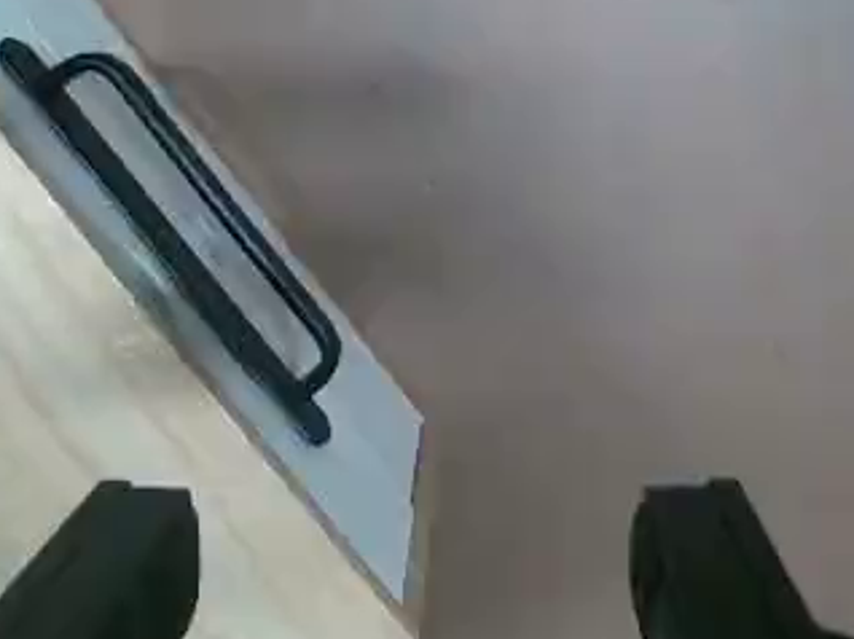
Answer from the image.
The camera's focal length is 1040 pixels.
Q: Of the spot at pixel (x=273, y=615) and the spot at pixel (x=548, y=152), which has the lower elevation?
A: The spot at pixel (x=548, y=152)
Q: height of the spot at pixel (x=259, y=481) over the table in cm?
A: 21 cm
